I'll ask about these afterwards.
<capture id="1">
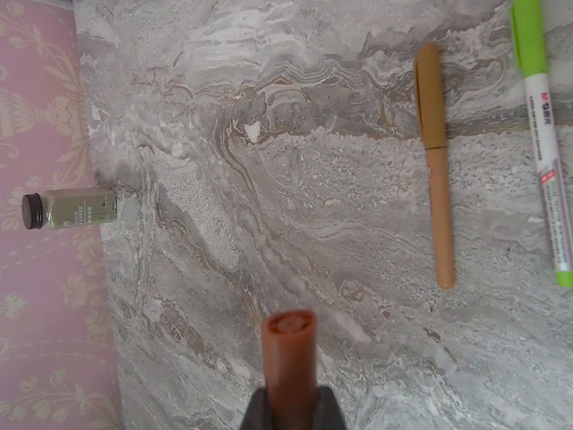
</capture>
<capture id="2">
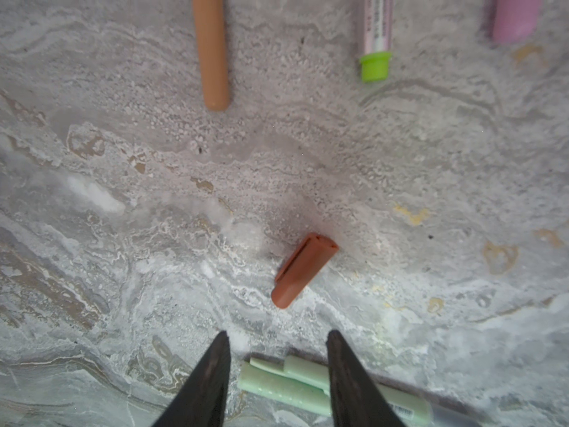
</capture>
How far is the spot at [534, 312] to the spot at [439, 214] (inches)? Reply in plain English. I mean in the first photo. They're about 2.7 inches apart.
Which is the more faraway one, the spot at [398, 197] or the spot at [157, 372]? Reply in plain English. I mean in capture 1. The farther one is the spot at [157, 372].
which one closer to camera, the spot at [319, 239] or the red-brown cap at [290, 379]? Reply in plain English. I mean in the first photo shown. The red-brown cap at [290, 379], by the look of it.
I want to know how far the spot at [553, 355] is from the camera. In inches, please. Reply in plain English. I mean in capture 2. Depth: 4.8 inches.
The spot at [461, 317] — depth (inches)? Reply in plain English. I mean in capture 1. Close to 9.2 inches.
